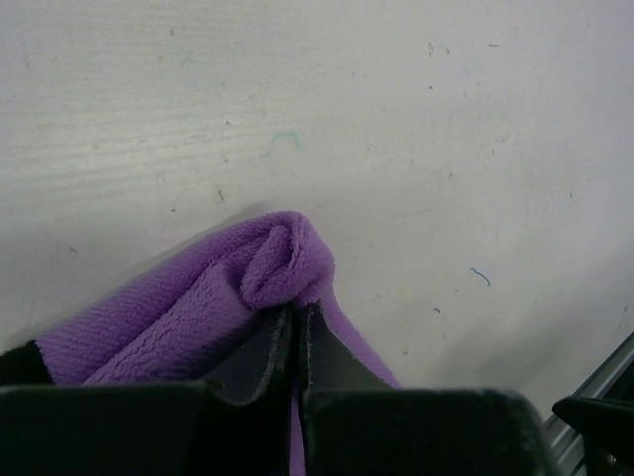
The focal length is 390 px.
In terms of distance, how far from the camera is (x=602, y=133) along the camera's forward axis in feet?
1.115

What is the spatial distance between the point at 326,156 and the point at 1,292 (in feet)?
0.397

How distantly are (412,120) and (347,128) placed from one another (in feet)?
0.145

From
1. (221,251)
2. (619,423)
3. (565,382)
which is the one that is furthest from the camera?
(565,382)

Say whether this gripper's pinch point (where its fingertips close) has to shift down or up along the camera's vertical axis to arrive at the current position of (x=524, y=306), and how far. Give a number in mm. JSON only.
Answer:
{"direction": "down", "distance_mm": 22}

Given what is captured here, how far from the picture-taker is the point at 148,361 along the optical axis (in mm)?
114

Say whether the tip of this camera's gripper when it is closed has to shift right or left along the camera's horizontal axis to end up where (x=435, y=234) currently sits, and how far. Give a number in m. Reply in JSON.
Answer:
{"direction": "right", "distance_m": 0.069}

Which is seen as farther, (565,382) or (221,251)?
(565,382)

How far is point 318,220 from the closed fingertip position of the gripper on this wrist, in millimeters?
38

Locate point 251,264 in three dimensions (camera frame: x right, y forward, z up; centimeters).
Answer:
(-2.5, 13.3, -0.8)

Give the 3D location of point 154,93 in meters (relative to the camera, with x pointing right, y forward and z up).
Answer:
(-0.056, 0.127, 0.049)

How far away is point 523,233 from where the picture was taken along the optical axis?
26.5 centimetres

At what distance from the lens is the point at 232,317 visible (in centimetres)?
12.6

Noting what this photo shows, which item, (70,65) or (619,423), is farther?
(619,423)

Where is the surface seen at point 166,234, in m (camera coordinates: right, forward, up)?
(-0.053, 0.131, 0.002)

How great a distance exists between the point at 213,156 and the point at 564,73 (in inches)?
11.46

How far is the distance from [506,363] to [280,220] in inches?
7.95

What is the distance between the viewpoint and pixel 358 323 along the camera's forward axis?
18.0cm

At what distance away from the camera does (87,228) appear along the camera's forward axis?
117 mm

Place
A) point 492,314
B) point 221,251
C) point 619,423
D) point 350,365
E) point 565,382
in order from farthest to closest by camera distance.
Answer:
point 565,382 → point 492,314 → point 619,423 → point 221,251 → point 350,365

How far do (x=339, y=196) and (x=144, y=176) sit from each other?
81 millimetres

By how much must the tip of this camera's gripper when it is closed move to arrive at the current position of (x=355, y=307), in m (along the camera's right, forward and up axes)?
(0.023, 0.031, -0.006)

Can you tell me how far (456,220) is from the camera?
8.70 inches

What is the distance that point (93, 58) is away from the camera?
0.383 feet

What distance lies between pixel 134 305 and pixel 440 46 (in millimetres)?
199

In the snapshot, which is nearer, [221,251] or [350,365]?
[350,365]

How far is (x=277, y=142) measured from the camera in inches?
6.07
